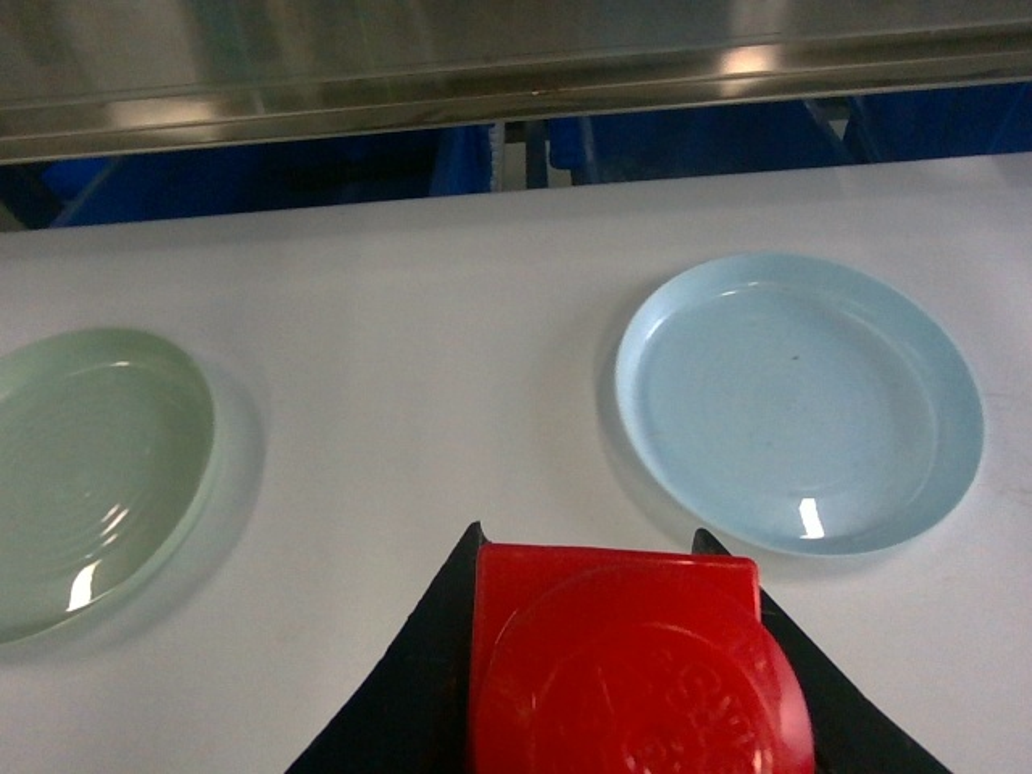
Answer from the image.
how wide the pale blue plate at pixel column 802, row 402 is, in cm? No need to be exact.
18cm.
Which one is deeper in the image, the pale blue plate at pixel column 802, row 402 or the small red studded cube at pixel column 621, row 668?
The pale blue plate.
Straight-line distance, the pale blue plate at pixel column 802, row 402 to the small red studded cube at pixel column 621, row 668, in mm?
320mm.
